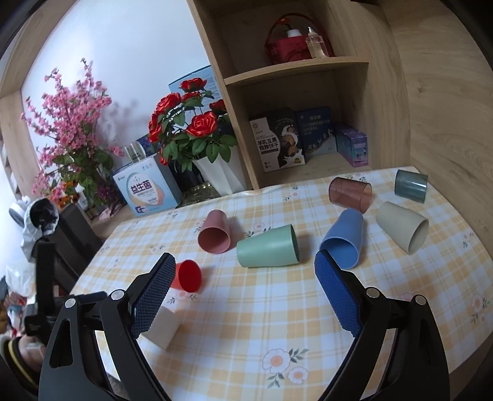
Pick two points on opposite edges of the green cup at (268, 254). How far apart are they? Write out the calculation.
Physical size ≈ 6.5 cm
Opposite edges: (263, 232), (271, 267)
Size in the image = √((271 − 263)² + (267 − 232)²) = 36 px
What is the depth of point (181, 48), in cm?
62.8
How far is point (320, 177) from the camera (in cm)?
60.7
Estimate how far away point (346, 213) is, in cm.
31.4
